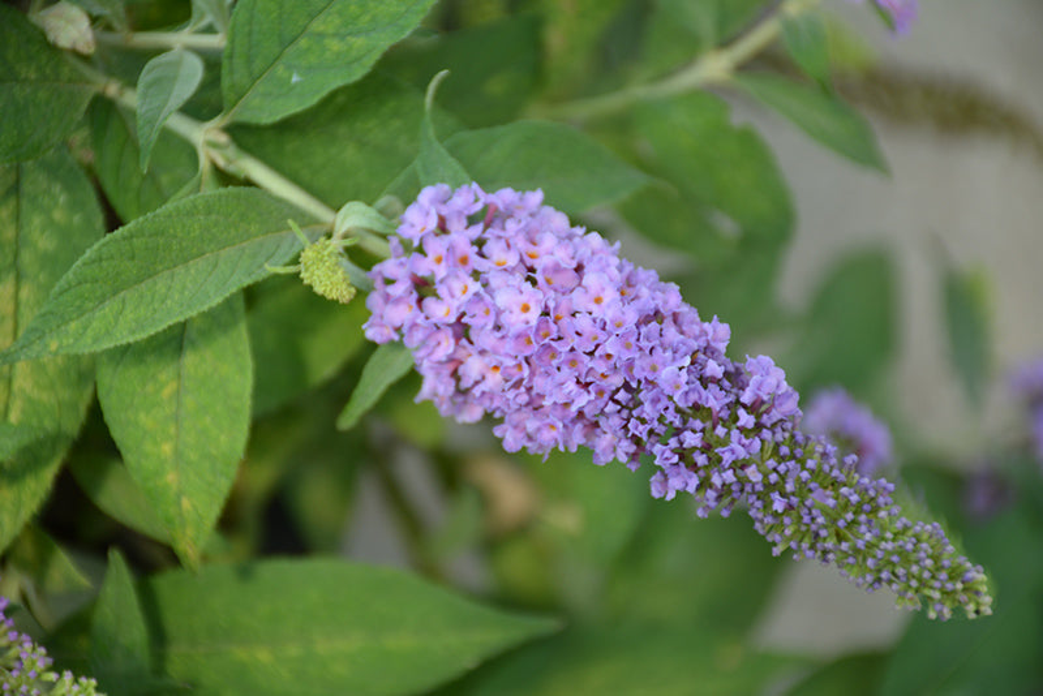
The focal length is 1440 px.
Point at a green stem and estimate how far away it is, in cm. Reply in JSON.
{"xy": [236, 160], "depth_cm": 28.4}
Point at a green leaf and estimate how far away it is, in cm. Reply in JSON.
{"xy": [181, 416], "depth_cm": 28.2}
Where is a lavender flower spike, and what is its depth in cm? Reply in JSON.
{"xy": [636, 387], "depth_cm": 25.5}
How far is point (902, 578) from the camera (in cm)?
25.1
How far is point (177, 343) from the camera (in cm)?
28.5
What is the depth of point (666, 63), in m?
0.401
